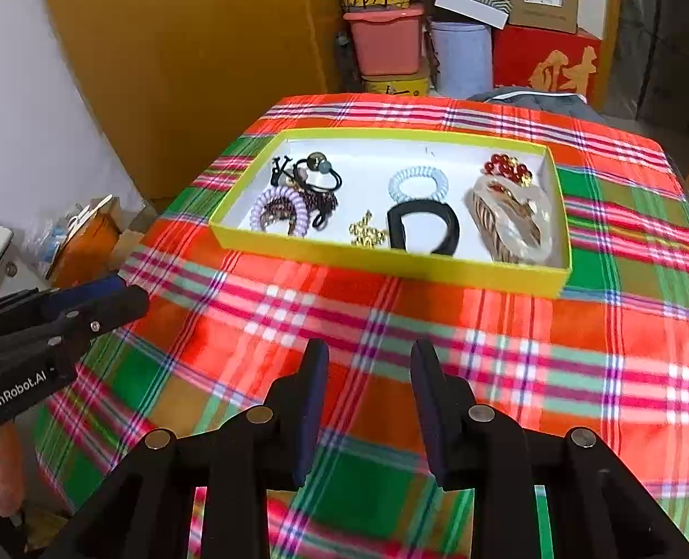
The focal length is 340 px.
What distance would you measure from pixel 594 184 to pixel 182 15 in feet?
2.889

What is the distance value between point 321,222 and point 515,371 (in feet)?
0.589

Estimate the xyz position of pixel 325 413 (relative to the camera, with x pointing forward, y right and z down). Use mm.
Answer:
(195, -12, 81)

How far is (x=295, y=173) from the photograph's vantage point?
0.297m

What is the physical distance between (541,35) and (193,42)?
1.006 m

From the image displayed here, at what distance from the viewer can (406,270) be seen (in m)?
0.233

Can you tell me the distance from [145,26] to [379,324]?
0.921m

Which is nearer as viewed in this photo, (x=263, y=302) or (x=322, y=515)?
(x=322, y=515)

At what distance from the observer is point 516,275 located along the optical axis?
0.199 metres

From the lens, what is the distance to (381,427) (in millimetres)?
184

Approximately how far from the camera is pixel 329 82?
2.448 feet

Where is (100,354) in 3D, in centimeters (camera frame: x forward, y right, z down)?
(24.9, -22.2, 7.0)

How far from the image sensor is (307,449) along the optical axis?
0.258 feet

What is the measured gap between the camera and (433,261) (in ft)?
0.706

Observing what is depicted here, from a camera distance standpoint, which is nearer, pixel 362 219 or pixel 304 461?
pixel 304 461

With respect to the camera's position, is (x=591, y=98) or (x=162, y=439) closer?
(x=162, y=439)

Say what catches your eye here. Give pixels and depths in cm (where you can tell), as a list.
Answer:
- light blue coil tie (418, 183)
- yellow-rimmed white tray (386, 261): 23.1 cm
- black band (425, 227)
- purple coil hair tie (280, 210)
- gold chain (368, 233)

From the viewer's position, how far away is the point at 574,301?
202mm
